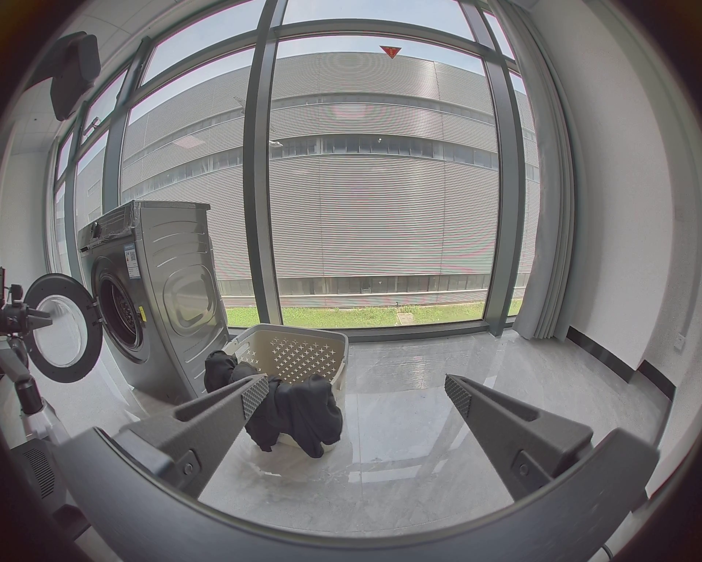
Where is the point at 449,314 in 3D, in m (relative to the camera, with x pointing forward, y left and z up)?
(1.206, -0.675, -0.230)

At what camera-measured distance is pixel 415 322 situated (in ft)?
3.981

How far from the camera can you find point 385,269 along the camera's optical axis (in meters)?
1.098

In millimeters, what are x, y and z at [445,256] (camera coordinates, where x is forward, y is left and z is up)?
(1086, -572, 149)

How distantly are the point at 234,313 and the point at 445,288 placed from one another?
1.408 meters

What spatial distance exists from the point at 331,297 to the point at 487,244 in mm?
1074

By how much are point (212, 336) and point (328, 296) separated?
65.9cm

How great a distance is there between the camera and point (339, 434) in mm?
411

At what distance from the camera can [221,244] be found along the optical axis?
1012 millimetres

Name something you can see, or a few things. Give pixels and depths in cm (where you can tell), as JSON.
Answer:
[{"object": "curtain", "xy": [545, 242]}, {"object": "black garment", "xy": [293, 409], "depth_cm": 37.9}]

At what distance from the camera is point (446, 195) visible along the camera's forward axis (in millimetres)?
977

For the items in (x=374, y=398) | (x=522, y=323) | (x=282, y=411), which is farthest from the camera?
(x=522, y=323)

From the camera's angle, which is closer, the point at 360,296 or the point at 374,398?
the point at 374,398

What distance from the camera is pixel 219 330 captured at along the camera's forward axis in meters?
0.786

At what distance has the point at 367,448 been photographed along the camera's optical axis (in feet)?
1.686

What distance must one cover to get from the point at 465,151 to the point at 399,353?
1.264 metres

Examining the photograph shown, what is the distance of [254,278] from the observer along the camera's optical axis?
924 mm

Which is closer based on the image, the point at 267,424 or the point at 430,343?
the point at 267,424
